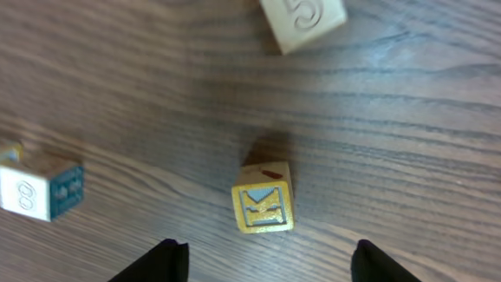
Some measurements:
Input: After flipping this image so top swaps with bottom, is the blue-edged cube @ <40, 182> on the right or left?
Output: left
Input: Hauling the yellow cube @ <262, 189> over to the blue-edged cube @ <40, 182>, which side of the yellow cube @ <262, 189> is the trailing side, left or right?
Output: right
